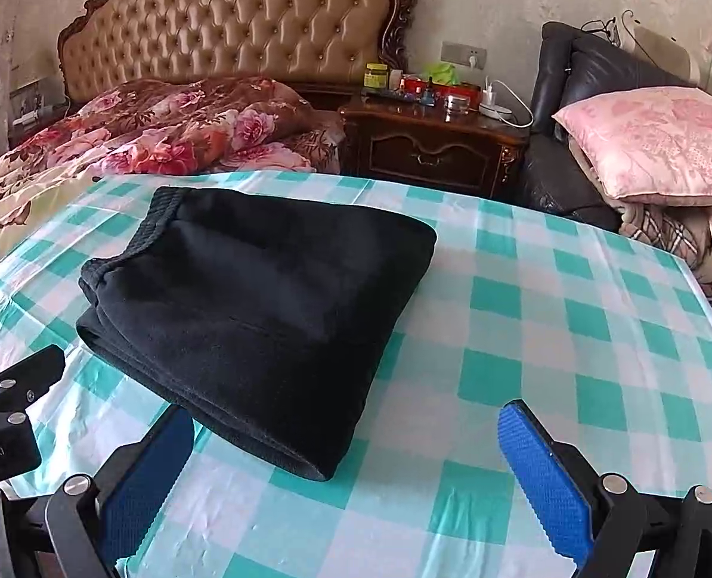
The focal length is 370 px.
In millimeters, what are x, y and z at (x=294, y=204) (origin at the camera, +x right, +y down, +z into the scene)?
(-63, -88, 371)

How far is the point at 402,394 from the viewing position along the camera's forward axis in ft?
0.938

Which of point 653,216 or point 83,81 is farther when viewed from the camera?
point 83,81

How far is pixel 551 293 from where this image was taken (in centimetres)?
39.0

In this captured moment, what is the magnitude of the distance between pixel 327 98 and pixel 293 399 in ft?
4.705

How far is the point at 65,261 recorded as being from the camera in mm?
421

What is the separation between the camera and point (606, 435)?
0.813 feet

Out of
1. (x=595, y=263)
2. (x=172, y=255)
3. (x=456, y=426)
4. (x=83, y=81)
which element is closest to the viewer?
(x=456, y=426)

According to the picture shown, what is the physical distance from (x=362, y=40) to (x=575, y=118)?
839mm

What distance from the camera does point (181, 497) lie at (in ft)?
0.687

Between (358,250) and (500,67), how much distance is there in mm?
1335

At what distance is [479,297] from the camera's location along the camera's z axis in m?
0.378

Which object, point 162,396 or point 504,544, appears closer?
point 504,544

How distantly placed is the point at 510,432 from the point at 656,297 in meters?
0.481

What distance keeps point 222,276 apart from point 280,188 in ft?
1.063

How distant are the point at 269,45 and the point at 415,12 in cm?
61.0

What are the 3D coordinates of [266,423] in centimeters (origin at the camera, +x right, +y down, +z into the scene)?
(-5.0, 7.5, 19.3)

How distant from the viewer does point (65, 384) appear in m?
0.271

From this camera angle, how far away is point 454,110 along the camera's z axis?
1092mm

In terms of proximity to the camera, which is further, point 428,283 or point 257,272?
point 428,283

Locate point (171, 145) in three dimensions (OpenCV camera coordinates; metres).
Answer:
(-0.476, -0.379, 0.823)

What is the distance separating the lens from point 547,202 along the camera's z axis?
0.670 meters

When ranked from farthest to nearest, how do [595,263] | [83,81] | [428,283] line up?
[83,81], [595,263], [428,283]
